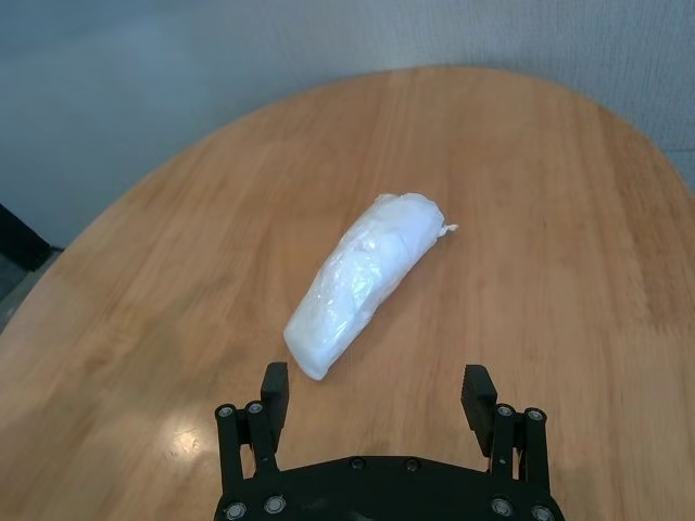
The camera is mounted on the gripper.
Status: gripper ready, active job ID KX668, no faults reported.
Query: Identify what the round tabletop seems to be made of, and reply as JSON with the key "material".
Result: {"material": "wood"}
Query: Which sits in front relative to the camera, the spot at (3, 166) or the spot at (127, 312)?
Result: spot at (127, 312)
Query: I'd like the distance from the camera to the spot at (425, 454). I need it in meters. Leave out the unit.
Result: 0.215
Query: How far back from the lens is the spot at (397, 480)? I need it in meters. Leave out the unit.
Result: 0.107
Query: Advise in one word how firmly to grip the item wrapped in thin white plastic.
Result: Gently
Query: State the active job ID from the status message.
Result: Job ID KX668
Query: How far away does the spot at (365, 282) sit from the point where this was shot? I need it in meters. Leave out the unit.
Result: 0.258
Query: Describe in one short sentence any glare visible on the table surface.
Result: There is a small bright reflection on the lower left of the table.
